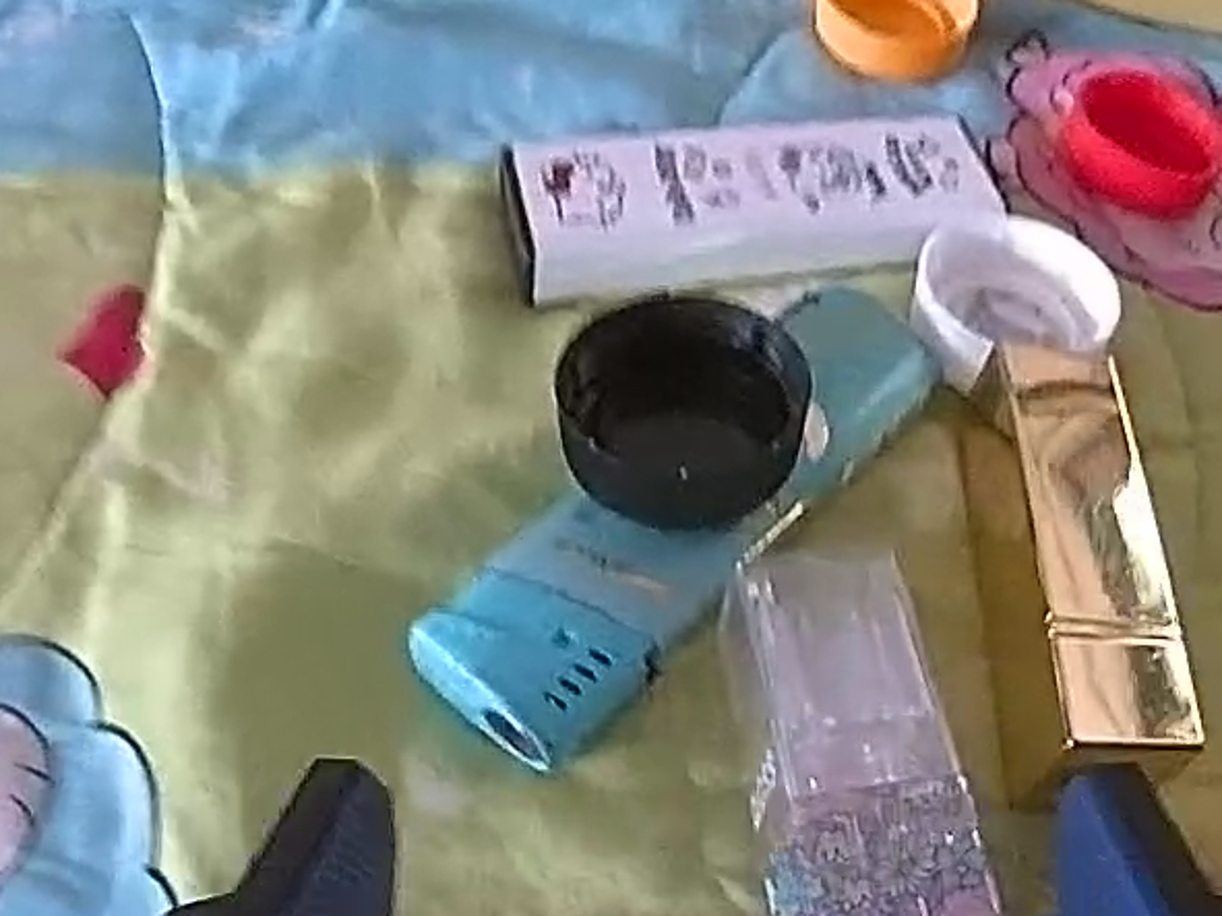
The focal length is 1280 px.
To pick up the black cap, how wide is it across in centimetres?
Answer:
3.0 centimeters.
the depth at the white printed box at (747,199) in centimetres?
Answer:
19.0 centimeters.
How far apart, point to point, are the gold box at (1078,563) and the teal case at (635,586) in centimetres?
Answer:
5.2 centimeters.
